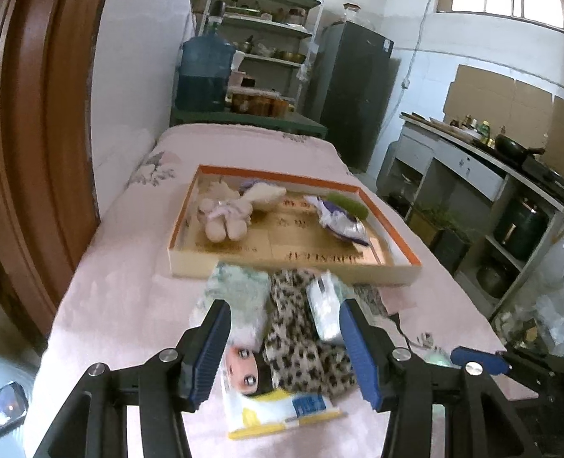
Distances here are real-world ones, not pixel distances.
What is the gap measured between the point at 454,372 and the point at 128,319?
232mm

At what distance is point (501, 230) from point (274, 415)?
1.437 meters

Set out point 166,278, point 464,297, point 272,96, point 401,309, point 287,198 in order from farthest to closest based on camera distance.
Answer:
point 272,96
point 287,198
point 464,297
point 401,309
point 166,278

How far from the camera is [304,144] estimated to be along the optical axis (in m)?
0.774

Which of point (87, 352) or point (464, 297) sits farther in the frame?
point (464, 297)

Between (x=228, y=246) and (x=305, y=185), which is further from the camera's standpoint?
(x=305, y=185)

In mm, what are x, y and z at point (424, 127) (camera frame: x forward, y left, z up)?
(1300, -861, 627)

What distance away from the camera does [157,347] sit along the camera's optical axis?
0.569 ft

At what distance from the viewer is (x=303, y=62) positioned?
1.995 meters

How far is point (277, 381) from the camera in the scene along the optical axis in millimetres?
144

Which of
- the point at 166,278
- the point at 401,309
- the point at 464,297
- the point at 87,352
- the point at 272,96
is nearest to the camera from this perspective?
the point at 87,352

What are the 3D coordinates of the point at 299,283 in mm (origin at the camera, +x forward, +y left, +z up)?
(210, -14, -45)

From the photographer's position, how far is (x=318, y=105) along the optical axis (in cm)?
219.0

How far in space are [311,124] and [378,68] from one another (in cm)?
144.2

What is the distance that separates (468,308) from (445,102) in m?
2.053

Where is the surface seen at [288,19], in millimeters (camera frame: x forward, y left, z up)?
(1909, -47, 2070)

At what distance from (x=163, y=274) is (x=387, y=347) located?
8.92 inches

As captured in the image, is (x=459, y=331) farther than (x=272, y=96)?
No

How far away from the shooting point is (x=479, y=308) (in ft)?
3.316

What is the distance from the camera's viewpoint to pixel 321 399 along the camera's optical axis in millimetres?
151

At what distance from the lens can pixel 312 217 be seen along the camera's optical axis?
394mm

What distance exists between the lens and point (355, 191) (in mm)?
480

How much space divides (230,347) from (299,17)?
110.78 inches
